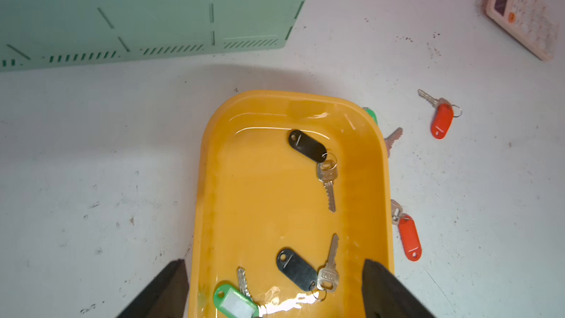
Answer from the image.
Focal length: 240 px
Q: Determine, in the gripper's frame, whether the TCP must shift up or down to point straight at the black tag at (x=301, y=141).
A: down
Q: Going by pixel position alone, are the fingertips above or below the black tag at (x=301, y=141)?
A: below
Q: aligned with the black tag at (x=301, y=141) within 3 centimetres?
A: no
